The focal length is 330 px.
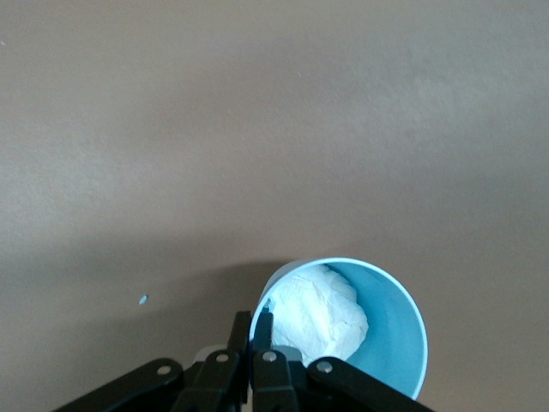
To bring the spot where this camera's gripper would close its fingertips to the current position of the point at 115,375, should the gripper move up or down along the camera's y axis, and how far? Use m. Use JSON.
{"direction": "down", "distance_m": 0.063}

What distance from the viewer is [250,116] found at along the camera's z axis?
22.7 cm

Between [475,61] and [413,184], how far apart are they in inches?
3.70

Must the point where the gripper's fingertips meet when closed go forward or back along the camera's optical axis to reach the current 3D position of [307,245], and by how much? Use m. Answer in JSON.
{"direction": "forward", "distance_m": 0.072}

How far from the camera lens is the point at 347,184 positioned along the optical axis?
23.3cm

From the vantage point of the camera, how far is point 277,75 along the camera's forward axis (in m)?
0.225

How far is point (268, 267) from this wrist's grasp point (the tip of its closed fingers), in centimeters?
7.4

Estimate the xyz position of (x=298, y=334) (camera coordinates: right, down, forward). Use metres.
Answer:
(0.012, 0.068, 0.178)

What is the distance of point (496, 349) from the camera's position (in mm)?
248

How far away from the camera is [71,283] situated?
0.772 feet

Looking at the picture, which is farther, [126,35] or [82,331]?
[82,331]

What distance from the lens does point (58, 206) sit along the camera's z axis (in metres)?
0.230

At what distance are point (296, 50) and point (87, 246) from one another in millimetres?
199

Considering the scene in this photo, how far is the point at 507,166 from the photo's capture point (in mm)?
235

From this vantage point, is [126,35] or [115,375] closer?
[126,35]

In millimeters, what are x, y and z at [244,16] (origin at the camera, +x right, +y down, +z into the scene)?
(-22, -127, 220)

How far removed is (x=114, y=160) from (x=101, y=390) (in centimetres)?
16.6

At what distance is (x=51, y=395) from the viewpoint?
0.243 m

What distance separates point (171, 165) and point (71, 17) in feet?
0.379

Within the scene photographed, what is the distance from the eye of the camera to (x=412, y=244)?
0.783 feet

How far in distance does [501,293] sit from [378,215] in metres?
0.111

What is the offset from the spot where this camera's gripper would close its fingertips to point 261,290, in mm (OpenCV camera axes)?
(0, -1, 72)

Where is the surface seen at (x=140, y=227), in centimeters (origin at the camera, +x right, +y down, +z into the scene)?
(-9.6, 1.4, 23.2)

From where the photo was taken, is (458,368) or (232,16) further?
(458,368)
